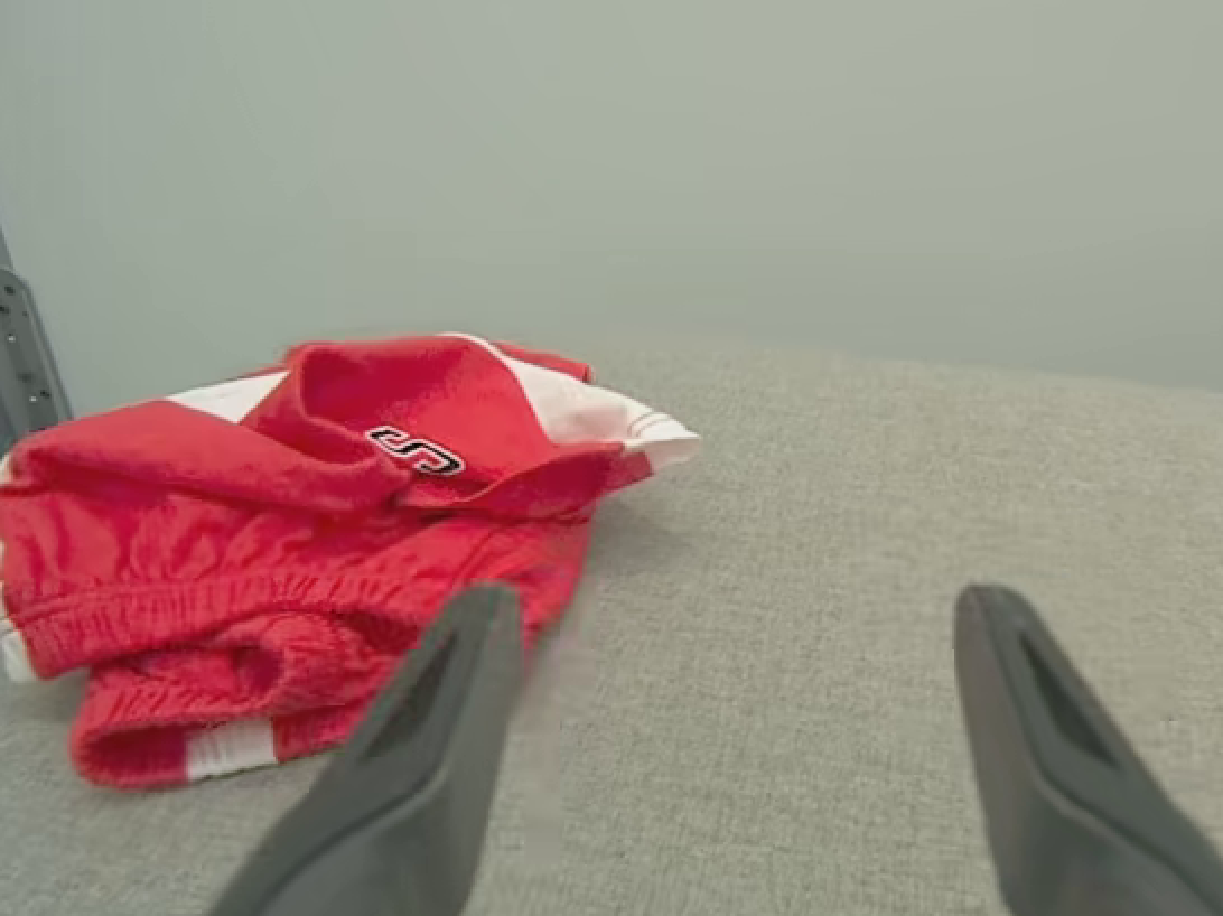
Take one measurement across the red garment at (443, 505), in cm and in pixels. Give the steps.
True span ≈ 17.0 cm
Edge pixels: (3, 647), (685, 428)
Span in pixels = √((685 - 3)² + (647 - 428)²) = 716 px
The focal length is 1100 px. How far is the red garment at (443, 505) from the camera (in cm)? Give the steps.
Depth = focal length × true span / span in pixels = 1100 × 17.0 / 716 = 26.1 cm
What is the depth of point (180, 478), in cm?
26.6
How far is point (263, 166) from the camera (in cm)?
72.2
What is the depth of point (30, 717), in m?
0.260
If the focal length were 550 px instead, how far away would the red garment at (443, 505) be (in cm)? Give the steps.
Depth = focal length × true span / span in pixels = 550 × 17.0 / 716 = 13.1 cm
